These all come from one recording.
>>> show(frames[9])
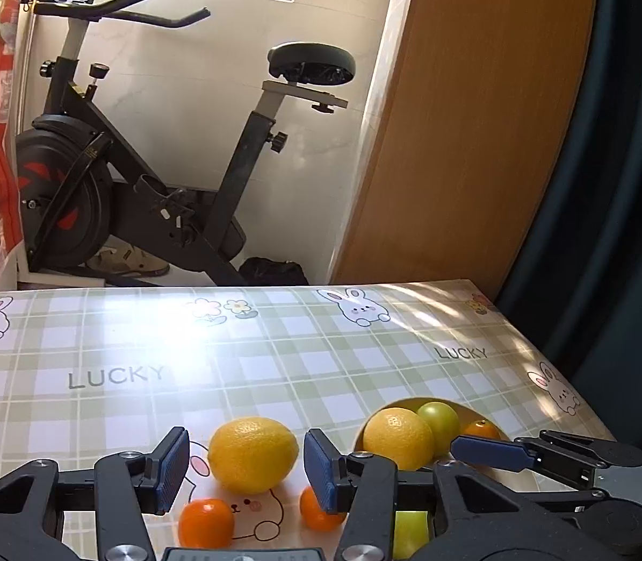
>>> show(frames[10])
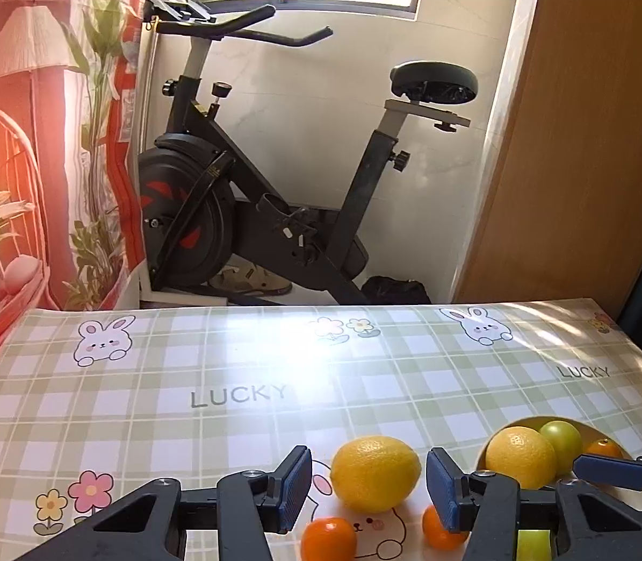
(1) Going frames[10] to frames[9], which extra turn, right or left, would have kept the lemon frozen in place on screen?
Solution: left
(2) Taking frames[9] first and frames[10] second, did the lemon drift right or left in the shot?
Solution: right
